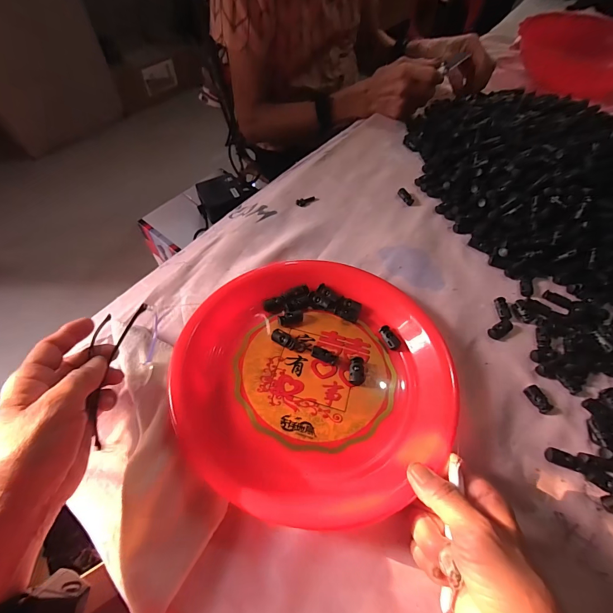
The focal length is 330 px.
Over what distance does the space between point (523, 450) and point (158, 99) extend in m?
1.636

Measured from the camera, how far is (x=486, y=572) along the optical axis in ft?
0.631

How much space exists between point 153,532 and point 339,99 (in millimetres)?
667

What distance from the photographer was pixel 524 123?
46.8 cm

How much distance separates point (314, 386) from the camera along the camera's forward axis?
0.316 meters

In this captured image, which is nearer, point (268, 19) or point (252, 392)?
point (252, 392)

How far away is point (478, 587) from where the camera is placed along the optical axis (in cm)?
19.3

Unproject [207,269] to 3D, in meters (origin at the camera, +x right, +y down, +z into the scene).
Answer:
(-0.119, -0.042, 0.394)

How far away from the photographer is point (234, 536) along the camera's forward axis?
0.830 feet

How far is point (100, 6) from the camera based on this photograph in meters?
1.235

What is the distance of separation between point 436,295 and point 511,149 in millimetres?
244

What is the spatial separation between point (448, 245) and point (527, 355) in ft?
0.533

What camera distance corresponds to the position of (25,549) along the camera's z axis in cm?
19.9

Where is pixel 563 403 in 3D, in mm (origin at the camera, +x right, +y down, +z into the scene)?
(257, 99, 333)

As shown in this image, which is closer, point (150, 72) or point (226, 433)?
point (226, 433)

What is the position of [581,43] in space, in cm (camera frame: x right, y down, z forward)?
(53.4, -50.8, 68.4)

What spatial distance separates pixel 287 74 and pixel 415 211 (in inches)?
16.49

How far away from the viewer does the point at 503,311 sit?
1.259ft

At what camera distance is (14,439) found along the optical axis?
0.659 ft

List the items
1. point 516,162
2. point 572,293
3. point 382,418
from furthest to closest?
1. point 516,162
2. point 572,293
3. point 382,418

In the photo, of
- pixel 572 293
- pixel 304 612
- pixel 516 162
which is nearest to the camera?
pixel 304 612

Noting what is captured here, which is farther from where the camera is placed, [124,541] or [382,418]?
[382,418]

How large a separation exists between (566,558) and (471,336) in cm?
20.3
